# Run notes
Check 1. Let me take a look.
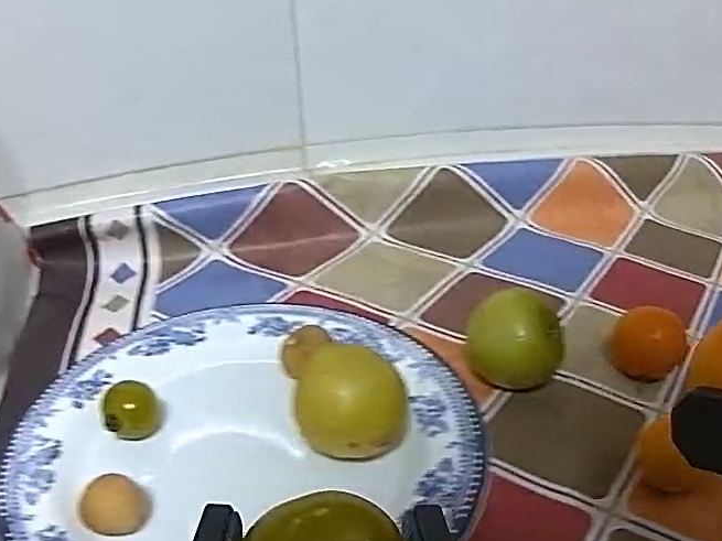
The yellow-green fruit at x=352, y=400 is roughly 49 mm across.
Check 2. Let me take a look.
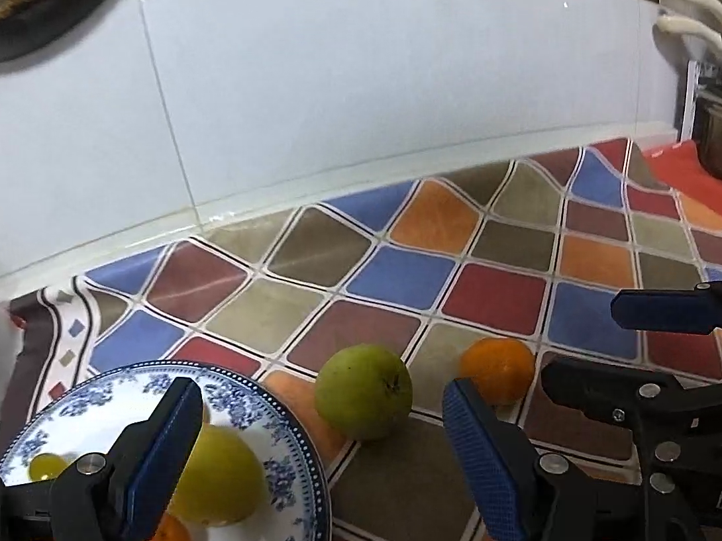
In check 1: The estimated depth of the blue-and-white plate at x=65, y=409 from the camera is 325 mm.
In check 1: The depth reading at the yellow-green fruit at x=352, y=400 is 275 mm.
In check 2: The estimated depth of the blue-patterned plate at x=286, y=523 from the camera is 159 mm.
